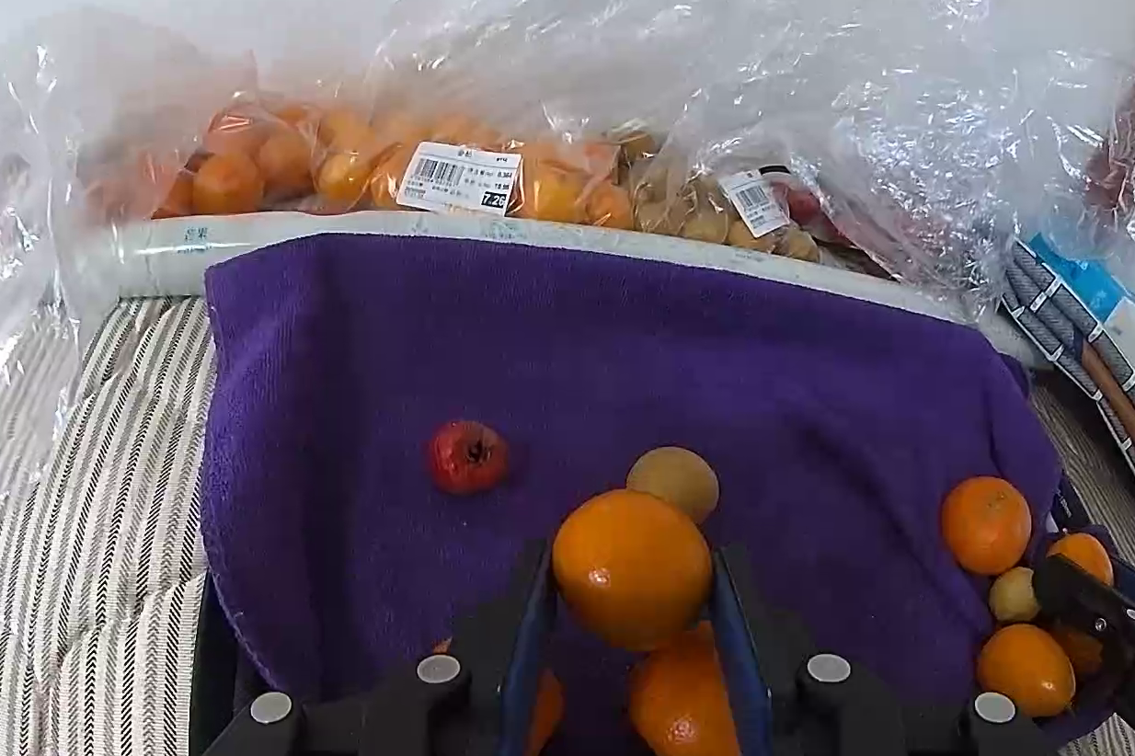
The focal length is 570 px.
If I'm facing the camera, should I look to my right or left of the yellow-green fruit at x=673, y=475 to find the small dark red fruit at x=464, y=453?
right

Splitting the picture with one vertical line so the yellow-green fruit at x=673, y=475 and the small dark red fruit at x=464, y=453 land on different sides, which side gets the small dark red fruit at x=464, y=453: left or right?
left

